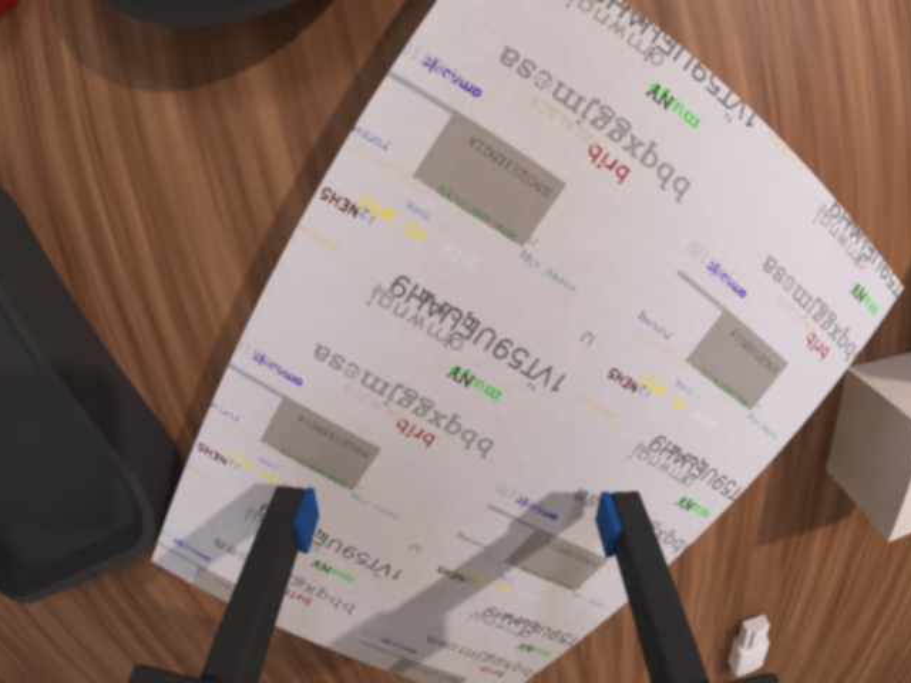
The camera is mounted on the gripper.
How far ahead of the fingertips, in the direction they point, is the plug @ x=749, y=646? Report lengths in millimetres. The forward offset of the plug @ x=749, y=646 from the gripper's fingertips along the gripper's axis is 23 mm.
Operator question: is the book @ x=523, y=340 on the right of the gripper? yes
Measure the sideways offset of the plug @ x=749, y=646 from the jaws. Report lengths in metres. In the left-right direction, the plug @ x=749, y=646 is displaced from the claw by 0.137 m to the right.
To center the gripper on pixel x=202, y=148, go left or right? In this image, pixel x=202, y=148 sits on the gripper's left.
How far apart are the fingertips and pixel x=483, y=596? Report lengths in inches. The distance separating pixel x=483, y=596 from the fingertips is 2.0 in.
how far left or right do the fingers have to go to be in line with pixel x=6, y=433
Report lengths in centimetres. The lateral shift required before the jaws line up with pixel x=6, y=433 is 18.2 cm to the left.
